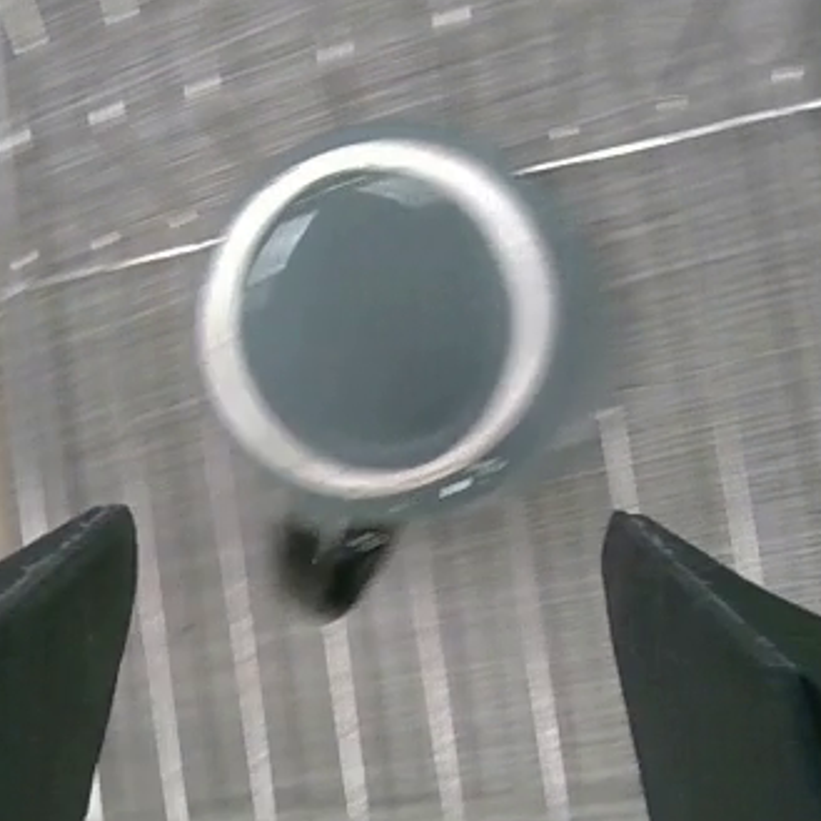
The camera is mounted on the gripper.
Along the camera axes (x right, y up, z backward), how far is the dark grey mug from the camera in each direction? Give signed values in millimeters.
3, 21, -199
